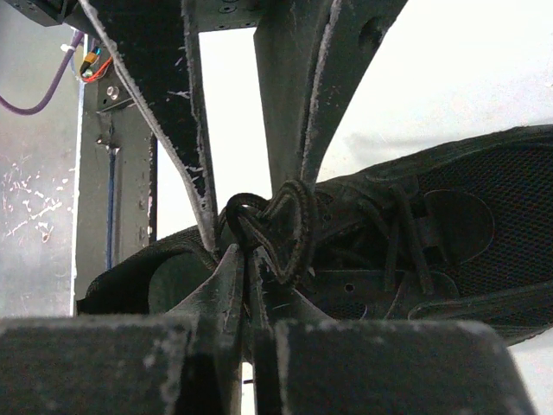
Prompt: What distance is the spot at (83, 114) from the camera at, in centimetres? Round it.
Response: 42 cm

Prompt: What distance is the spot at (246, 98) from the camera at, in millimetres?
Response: 302 mm

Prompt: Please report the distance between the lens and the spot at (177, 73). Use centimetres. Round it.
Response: 8 cm

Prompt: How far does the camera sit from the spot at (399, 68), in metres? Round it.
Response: 0.24 m

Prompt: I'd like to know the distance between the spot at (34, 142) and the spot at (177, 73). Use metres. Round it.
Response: 0.50 m

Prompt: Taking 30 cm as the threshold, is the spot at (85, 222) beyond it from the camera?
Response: yes

